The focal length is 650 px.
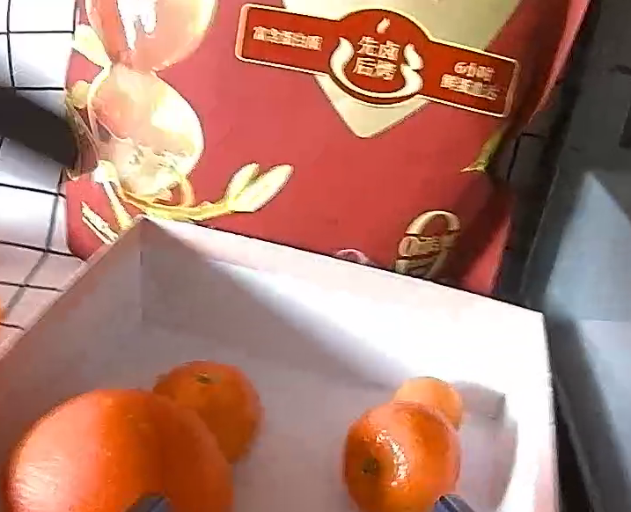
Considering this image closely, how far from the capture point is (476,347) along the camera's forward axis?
0.297 meters

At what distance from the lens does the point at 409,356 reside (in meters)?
0.306

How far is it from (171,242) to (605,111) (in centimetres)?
23.0

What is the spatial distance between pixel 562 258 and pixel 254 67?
176 millimetres

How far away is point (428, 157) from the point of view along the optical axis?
27.7 centimetres

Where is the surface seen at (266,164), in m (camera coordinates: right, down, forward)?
(-0.022, -0.042, 0.295)

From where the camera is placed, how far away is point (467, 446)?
292 mm

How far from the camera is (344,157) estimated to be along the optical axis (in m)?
0.286

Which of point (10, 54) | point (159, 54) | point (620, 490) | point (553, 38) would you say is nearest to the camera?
point (620, 490)

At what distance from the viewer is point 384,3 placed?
25.6cm

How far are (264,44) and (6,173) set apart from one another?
212mm

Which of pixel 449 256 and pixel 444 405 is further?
pixel 449 256

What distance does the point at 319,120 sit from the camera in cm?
28.2

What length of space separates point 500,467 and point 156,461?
0.505ft

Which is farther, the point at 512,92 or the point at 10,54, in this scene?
the point at 10,54

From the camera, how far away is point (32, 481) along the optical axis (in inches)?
6.92

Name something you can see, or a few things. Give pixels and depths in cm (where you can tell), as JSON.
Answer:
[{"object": "white box", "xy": [204, 288], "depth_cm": 31.0}, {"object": "small blurred orange fruit", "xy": [433, 398]}, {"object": "tangerine", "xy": [213, 402]}]

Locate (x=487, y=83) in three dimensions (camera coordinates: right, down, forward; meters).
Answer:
(0.071, -0.073, 0.261)
